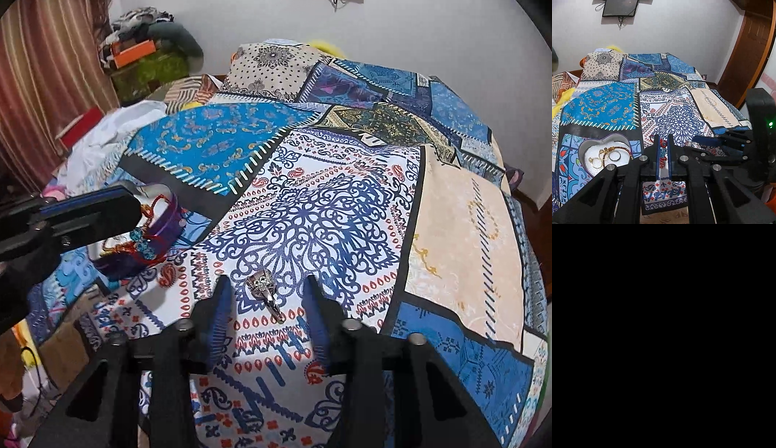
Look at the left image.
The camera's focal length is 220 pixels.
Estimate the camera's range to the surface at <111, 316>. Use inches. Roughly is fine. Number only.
4
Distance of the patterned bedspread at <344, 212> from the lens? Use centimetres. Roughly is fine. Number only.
15
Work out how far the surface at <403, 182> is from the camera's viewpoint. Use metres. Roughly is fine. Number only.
0.17
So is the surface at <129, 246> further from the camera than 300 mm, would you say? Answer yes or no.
no
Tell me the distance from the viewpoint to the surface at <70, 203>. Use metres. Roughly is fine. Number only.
0.07
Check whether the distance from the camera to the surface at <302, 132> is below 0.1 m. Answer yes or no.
no
